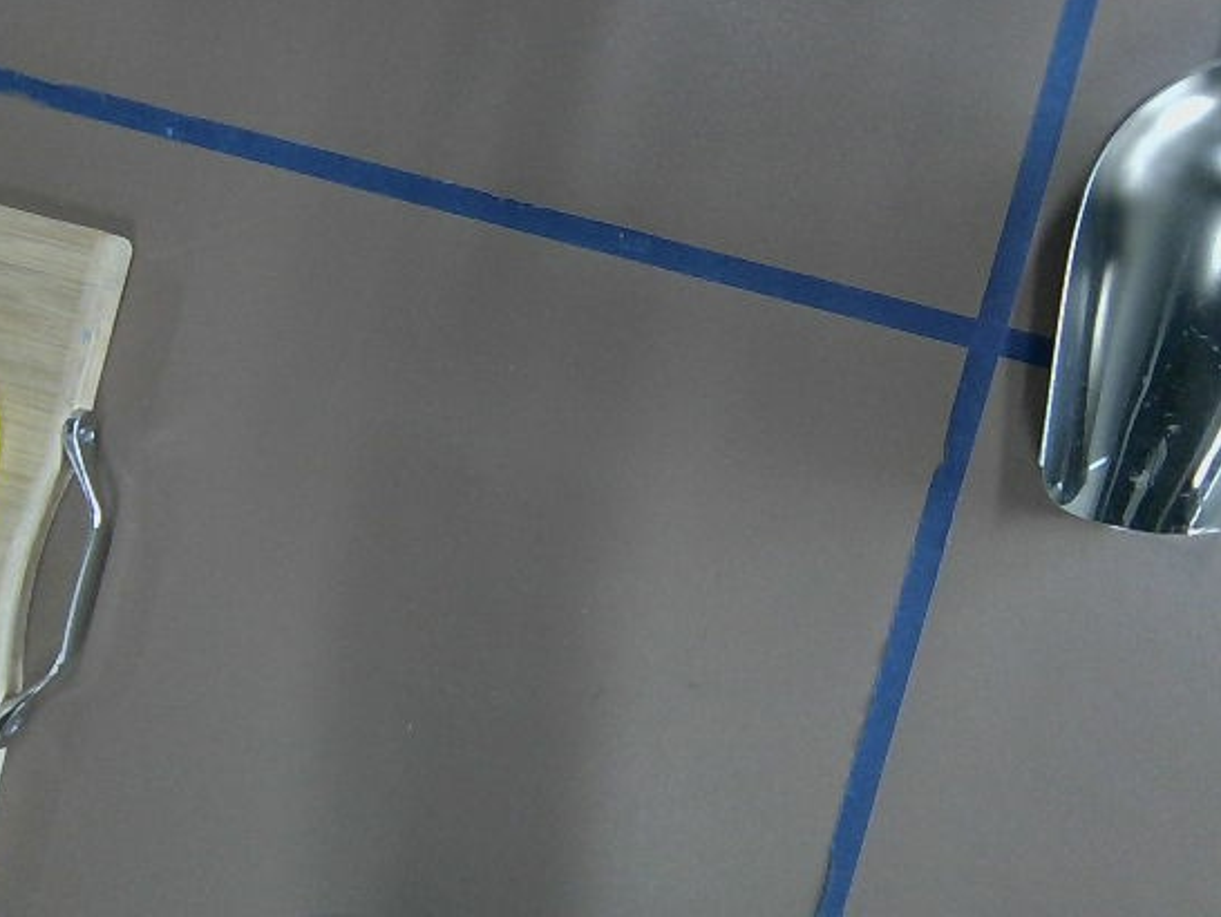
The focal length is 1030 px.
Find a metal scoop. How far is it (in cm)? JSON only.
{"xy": [1170, 423], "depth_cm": 32.0}
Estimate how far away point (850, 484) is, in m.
0.346
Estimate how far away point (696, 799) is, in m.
0.349
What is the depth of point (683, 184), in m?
0.350
